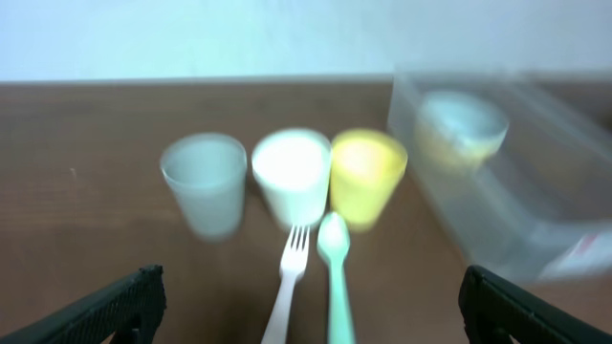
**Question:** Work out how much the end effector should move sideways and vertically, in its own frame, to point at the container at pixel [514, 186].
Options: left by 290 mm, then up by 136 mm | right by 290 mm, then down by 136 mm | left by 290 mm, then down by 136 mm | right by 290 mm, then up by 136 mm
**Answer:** right by 290 mm, then down by 136 mm

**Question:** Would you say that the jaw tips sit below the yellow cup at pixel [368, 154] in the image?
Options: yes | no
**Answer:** yes

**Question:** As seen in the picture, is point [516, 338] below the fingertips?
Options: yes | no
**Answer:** yes

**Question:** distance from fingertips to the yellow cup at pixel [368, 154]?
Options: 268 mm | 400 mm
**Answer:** 268 mm

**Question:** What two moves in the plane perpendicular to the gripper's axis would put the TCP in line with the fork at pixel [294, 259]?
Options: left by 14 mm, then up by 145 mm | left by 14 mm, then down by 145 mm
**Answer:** left by 14 mm, then down by 145 mm

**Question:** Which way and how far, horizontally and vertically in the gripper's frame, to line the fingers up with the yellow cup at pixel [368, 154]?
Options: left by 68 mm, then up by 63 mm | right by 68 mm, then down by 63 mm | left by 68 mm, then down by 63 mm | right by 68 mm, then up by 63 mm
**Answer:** right by 68 mm, then down by 63 mm

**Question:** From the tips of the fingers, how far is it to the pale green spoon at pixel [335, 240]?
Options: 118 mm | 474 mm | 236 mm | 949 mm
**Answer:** 236 mm

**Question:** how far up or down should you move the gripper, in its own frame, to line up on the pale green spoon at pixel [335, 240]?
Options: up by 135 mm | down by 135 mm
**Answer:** down by 135 mm

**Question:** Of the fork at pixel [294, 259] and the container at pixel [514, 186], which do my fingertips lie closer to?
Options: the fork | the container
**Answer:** the fork

